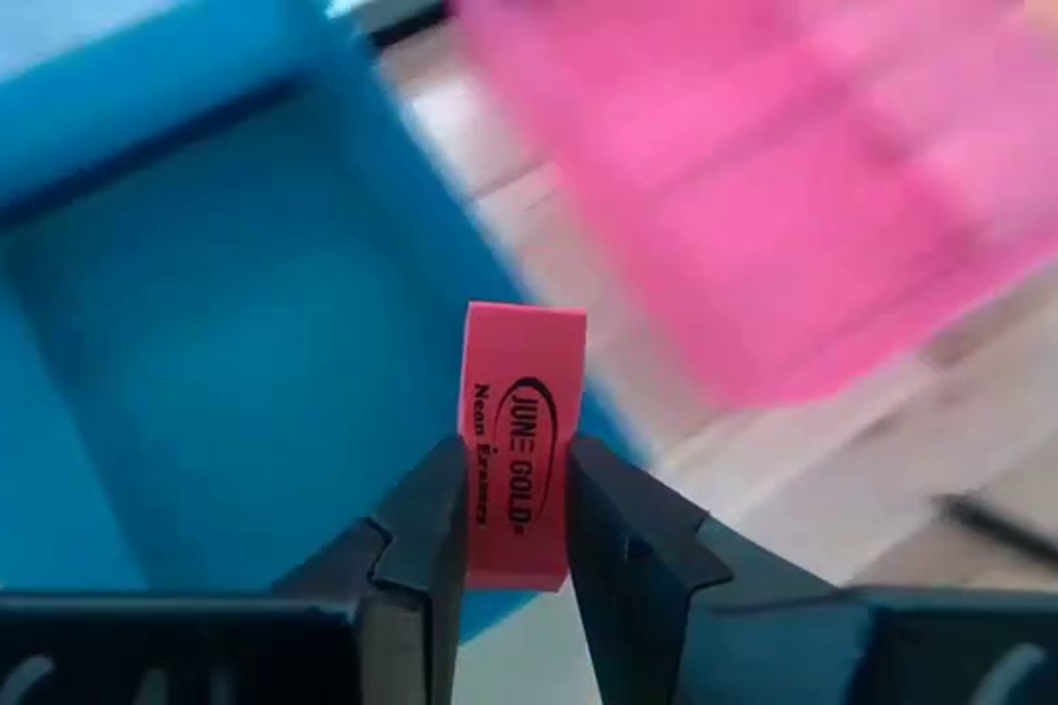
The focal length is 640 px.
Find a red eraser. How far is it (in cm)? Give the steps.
Pixel: (524, 375)
Endpoints: (505, 589), (529, 306)
Size in the image = √((529 − 505)² + (589 − 306)²) = 284 px
Real size ≈ 4.8 cm
Distance from the camera = focal length × real size / size in the image = 640 × 4.8 / 284 = 10.8 cm
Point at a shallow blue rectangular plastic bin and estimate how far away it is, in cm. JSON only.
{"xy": [183, 263], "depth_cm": 28.6}
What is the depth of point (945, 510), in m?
0.266
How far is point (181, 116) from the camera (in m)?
0.291
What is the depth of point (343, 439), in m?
0.266
